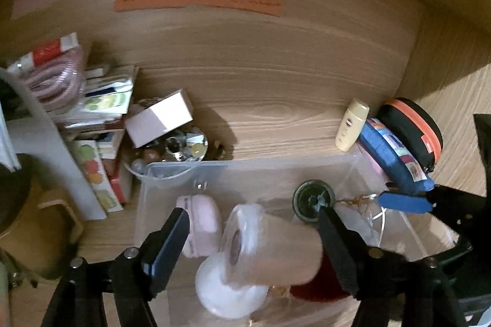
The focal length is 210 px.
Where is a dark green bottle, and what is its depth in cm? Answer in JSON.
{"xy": [314, 201], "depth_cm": 18.5}
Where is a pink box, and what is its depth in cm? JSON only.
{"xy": [159, 118], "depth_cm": 20.3}
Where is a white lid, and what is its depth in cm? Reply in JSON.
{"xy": [227, 296], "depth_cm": 14.7}
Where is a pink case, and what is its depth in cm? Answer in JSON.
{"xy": [199, 228], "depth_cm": 16.5}
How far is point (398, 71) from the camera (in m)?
0.345
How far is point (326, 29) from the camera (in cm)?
25.9
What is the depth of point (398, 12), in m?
0.251
